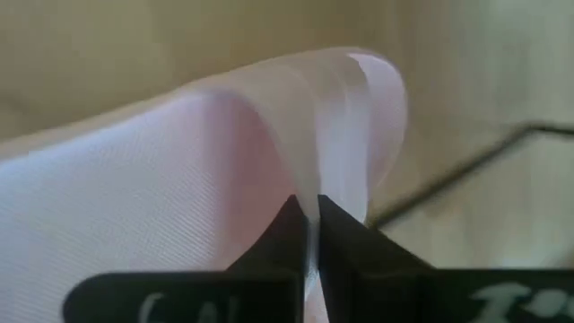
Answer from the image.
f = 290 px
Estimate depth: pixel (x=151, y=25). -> About 13.7 centimetres.
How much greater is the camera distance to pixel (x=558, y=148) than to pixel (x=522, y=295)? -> About 25.5 centimetres.
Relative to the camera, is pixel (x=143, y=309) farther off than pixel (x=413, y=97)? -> No.
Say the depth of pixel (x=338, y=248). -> About 7.1 centimetres.
